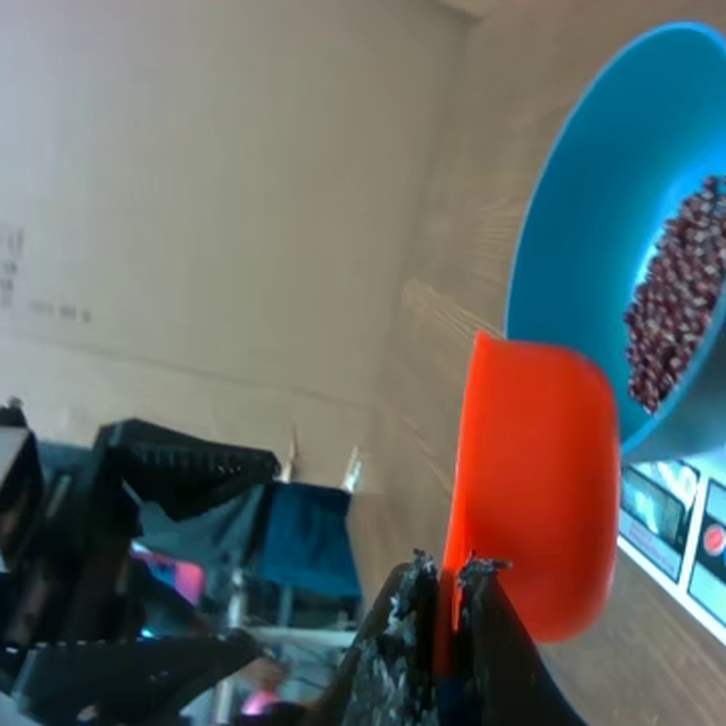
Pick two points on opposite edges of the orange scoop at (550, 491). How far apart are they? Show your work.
Actual size ≈ 3.1 cm
Edges: (455, 480), (617, 500)
Apparent size = √((617 - 455)² + (500 - 480)²) = 163 px
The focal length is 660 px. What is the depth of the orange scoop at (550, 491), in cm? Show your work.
Depth = focal length · actual size / apparent size = 660 · 3.1 / 163 = 12.6 cm
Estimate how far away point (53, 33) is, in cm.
80.8
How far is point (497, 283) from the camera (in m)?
0.650
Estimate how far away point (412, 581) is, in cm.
8.3
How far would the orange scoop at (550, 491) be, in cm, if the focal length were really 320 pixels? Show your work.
Depth = focal length · actual size / apparent size = 320 · 3.1 / 163 = 6.1 cm
